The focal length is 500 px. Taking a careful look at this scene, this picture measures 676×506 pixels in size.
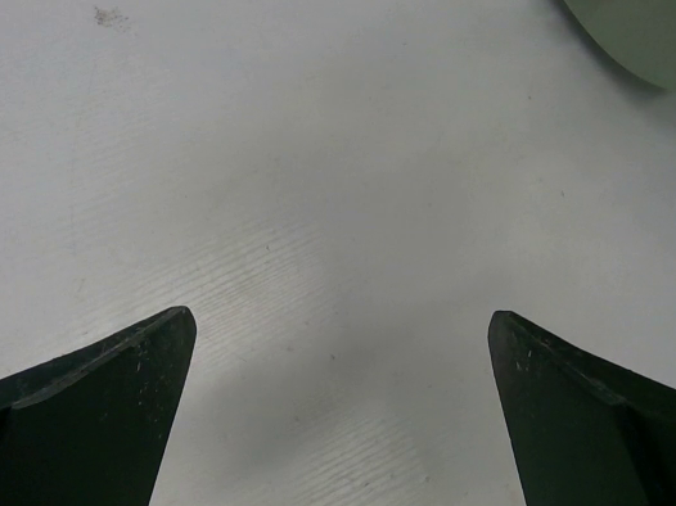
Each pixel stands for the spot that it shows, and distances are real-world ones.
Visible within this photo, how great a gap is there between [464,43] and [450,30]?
13 millimetres

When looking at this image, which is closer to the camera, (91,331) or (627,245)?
(91,331)

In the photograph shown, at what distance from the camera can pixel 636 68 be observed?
307 millimetres

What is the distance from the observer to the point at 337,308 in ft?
0.965

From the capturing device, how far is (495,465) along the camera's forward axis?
289mm

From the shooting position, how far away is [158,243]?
0.289 metres

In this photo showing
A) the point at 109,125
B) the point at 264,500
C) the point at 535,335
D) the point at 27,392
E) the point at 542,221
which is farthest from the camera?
the point at 542,221

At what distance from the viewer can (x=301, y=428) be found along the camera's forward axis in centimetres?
28.1

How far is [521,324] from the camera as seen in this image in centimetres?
12.6

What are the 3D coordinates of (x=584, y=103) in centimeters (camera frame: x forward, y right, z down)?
(33.6, 16.8, -10.3)

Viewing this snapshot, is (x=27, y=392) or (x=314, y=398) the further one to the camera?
(x=314, y=398)

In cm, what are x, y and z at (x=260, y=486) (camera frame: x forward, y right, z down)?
(27.3, -4.2, 12.8)

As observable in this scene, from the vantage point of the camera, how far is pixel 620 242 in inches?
12.68

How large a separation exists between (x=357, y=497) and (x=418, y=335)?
0.097 metres

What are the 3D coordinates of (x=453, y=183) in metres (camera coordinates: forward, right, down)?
(0.315, 0.073, -0.044)

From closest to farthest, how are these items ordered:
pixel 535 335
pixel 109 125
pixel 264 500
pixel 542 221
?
pixel 535 335 < pixel 264 500 < pixel 109 125 < pixel 542 221

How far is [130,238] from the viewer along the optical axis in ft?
0.945

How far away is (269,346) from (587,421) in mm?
218

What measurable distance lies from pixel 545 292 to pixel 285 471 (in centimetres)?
19.0

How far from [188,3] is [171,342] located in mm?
259

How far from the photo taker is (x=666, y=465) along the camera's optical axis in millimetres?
63

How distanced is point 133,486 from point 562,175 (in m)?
0.306
